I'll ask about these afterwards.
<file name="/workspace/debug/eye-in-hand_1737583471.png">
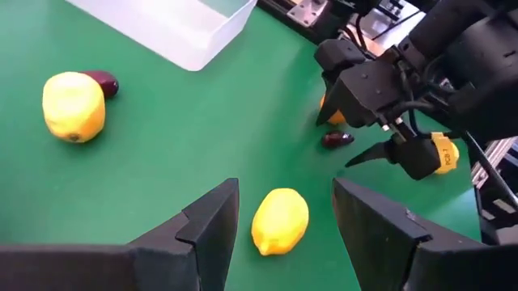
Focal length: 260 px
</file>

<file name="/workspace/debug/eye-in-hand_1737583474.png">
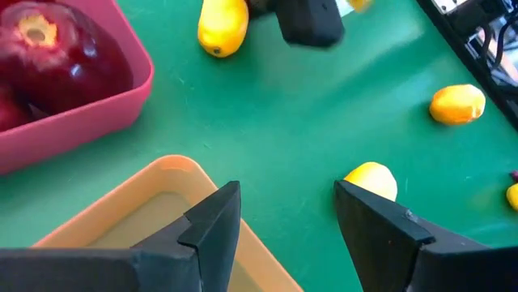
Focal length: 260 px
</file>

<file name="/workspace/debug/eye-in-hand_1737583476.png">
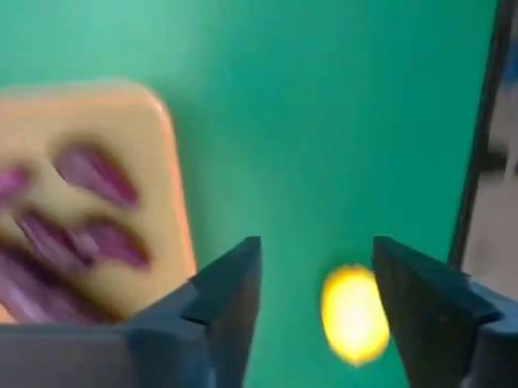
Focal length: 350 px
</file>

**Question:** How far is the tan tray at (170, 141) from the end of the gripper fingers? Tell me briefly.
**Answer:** It measures 15.8 cm.

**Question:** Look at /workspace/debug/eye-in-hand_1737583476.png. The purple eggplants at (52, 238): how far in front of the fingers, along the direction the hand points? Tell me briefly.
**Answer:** 9.8 cm ahead.

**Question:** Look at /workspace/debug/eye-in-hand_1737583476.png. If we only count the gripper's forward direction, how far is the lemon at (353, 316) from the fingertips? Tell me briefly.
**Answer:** That'd be 11.0 cm.

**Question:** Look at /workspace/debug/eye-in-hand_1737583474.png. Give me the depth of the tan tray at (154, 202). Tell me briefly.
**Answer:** Maybe 20.9 cm.

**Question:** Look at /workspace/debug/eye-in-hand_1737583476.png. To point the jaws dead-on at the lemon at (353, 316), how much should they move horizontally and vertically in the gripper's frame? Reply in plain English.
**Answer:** 3.8 cm to the right and 11.1 cm down to line up with the lemon at (353, 316).

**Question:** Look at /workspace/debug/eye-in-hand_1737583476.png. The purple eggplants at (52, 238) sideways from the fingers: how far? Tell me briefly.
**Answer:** 15.7 cm to the left.

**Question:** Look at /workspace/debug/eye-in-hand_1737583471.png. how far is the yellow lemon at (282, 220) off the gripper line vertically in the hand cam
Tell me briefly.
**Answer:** Should be 8.5 cm down.

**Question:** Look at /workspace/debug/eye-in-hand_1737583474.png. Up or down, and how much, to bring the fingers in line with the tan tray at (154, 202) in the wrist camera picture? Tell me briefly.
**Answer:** You need 5.6 cm down.

